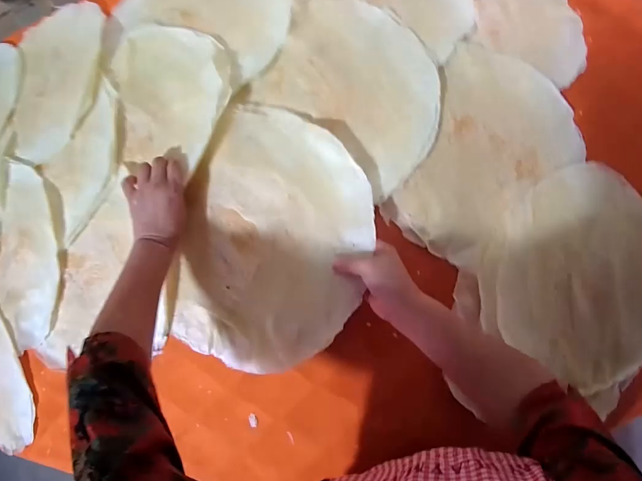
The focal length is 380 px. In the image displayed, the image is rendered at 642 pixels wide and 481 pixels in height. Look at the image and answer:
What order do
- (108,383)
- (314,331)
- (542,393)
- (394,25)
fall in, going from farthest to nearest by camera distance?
1. (394,25)
2. (314,331)
3. (542,393)
4. (108,383)

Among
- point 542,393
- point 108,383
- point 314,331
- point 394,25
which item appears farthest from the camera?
point 394,25

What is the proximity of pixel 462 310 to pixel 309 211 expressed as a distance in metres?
0.263

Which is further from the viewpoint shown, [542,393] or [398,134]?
[398,134]

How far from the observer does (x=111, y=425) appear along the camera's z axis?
0.819 ft

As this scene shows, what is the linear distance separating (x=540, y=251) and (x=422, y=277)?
19.5cm

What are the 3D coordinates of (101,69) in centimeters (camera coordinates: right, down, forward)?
(-39.6, -30.2, 53.6)

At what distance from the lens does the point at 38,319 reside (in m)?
0.518

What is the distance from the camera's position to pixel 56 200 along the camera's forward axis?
524 mm

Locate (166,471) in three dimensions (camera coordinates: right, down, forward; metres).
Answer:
(-0.129, 0.190, 0.247)

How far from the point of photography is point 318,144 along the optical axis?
19.91 inches

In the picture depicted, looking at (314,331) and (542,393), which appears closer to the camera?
(542,393)

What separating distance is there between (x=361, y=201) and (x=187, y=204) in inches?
9.52

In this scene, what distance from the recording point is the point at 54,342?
515 mm

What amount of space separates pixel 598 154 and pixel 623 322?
12.05 inches

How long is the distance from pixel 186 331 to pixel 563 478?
1.647 ft

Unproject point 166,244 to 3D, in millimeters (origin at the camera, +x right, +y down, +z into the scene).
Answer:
(-202, 6, 461)

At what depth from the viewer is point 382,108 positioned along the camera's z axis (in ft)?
1.722

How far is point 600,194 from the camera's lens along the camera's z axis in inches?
20.04

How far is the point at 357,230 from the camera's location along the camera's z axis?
0.495 metres

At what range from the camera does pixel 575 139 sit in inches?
20.60

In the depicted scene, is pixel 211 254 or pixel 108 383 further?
pixel 211 254

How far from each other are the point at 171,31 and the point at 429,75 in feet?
1.436
